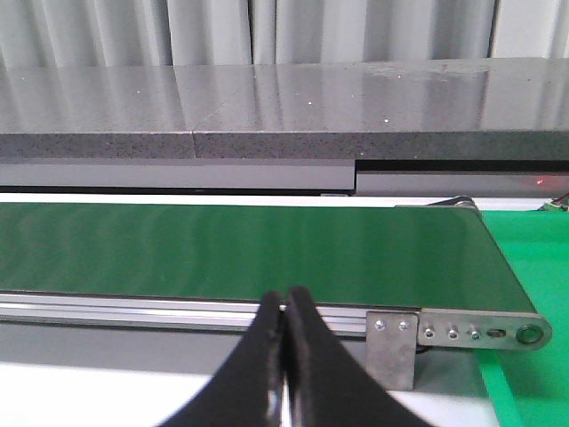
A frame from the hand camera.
With the surface at [159, 385] as zero, what's the depth of the surface at [99, 25]? 70.3 centimetres
How far are the surface at [99, 25] and the surface at [159, 385] from each other? 96.3 centimetres
Tell me which of the surface at [475, 261] and the surface at [73, 224] sits nearer to the lens. The surface at [475, 261]
